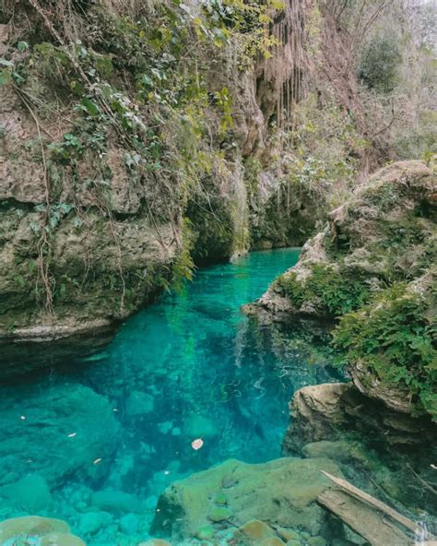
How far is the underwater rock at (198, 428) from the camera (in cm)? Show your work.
Edges: (182, 429), (217, 429)
Physical size ≈ 30.7 cm
Size in pixels = 217 − 182 = 35 px
Focal length ≈ 400 px
Distance = focal length × physical size / size in pixels = 400 × 30.7 / 35 = 350.9 cm
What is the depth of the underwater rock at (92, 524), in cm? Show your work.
Edges: (78, 523), (109, 523)
Physical size ≈ 19.5 cm
Size in pixels = 109 − 78 = 31 px
Distance = focal length × physical size / size in pixels = 400 × 19.5 / 31 = 251.6 cm
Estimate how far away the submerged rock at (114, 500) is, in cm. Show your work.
Edges: (91, 498), (145, 506)
Physical size ≈ 36.9 cm
Size in pixels = √((145 − 91)² + (506 − 498)²) = 55 px
Distance = focal length × physical size / size in pixels = 400 × 36.9 / 55 = 268.4 cm
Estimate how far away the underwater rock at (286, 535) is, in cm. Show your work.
Edges: (276, 532), (299, 536)
Physical size ≈ 12.7 cm
Size in pixels = √((299 − 276)² + (536 − 532)²) = 23 px
Distance = focal length × physical size / size in pixels = 400 × 12.7 / 23 = 220.9 cm
